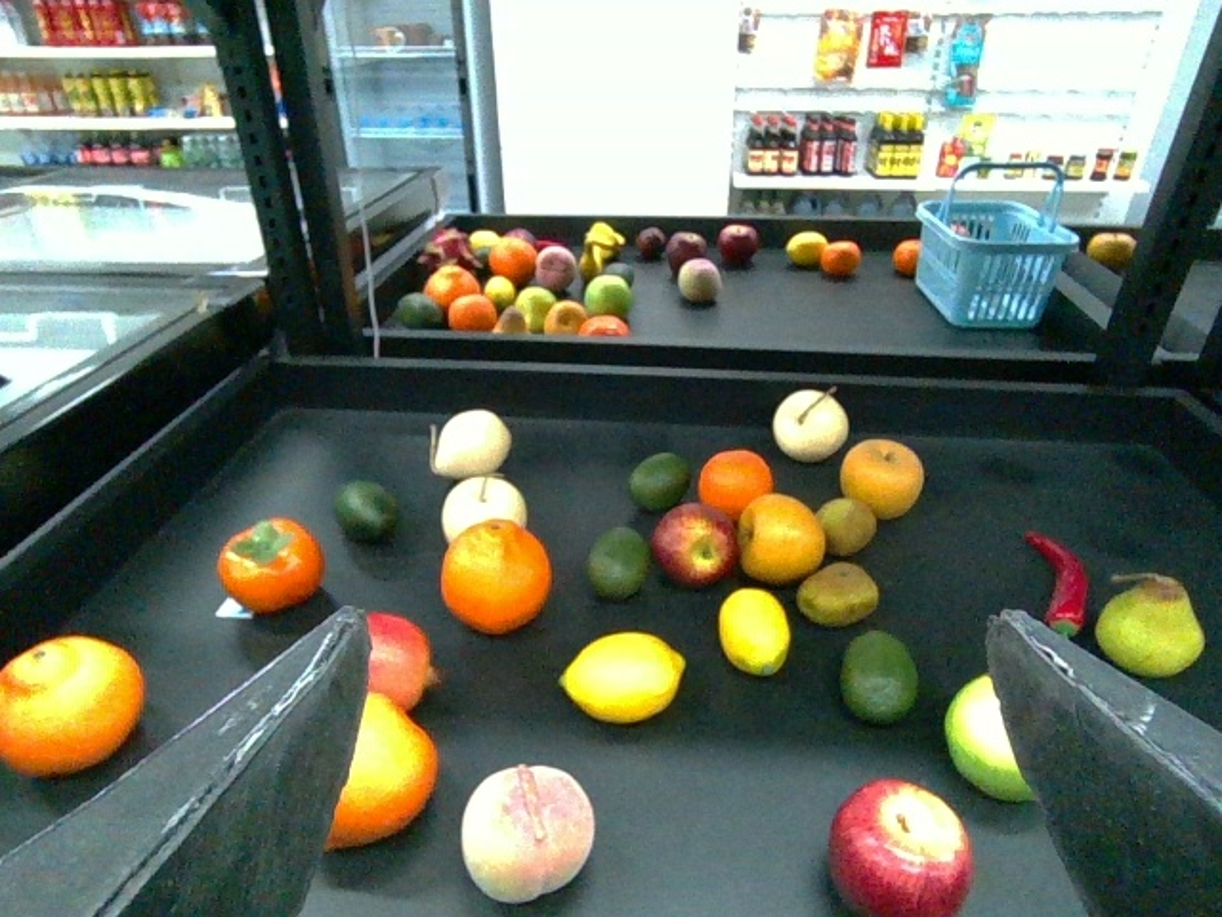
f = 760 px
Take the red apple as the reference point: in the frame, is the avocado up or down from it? up
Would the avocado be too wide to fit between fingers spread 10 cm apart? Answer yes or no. No
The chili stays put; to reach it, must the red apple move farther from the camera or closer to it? farther
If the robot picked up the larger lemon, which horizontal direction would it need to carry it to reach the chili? right
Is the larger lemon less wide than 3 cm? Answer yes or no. No
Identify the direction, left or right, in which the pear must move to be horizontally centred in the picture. left
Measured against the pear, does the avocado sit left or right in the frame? left
